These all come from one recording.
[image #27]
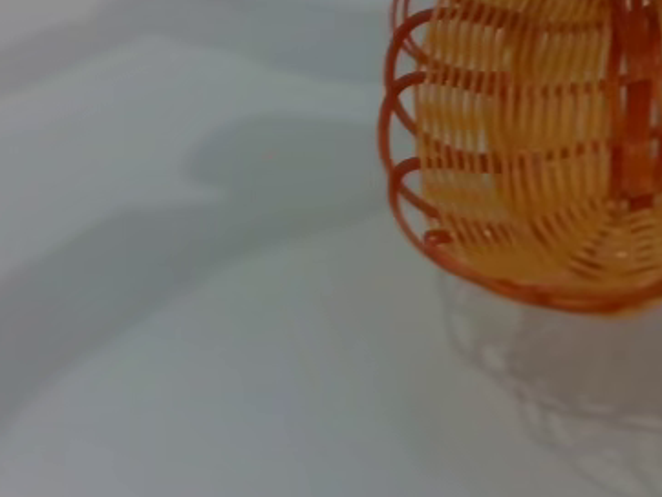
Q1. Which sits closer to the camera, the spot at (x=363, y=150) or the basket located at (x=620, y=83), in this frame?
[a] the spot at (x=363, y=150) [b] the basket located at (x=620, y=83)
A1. b

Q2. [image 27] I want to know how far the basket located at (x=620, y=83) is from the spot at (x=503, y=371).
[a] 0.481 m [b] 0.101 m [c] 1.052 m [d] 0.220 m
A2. b

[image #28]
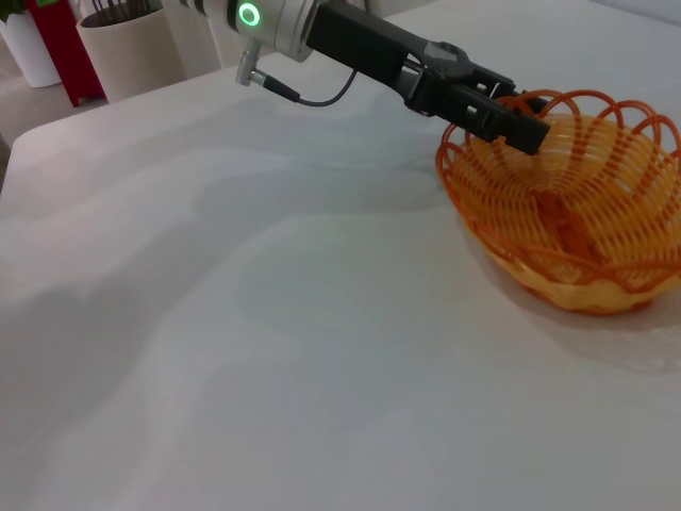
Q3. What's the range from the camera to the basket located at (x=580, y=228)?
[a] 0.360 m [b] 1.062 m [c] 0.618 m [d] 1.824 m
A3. a

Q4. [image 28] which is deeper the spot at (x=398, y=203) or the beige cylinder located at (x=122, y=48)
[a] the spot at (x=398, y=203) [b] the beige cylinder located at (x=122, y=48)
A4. b

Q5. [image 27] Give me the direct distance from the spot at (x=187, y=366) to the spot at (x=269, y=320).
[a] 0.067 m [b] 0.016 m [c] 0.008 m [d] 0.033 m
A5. d

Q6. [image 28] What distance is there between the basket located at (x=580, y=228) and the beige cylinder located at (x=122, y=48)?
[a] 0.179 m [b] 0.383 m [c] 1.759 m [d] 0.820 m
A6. c

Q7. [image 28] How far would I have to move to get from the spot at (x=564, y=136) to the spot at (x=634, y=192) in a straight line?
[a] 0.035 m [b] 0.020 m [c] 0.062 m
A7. c

